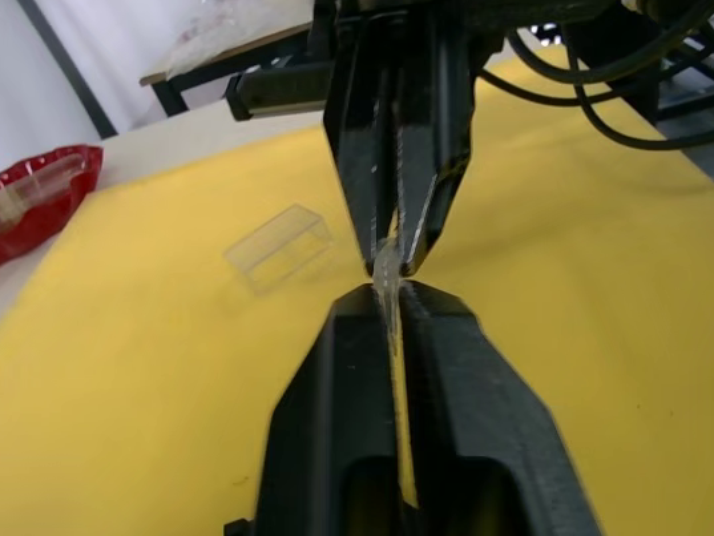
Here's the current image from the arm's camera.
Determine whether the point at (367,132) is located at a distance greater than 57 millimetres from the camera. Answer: yes
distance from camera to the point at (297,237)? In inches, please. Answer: approximately 14.1 inches
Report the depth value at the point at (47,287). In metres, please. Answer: approximately 0.446 metres
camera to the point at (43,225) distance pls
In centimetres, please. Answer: approximately 54.5 centimetres
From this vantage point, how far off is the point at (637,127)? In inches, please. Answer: approximately 13.2 inches
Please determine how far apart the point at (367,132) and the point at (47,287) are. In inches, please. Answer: approximately 16.5 inches
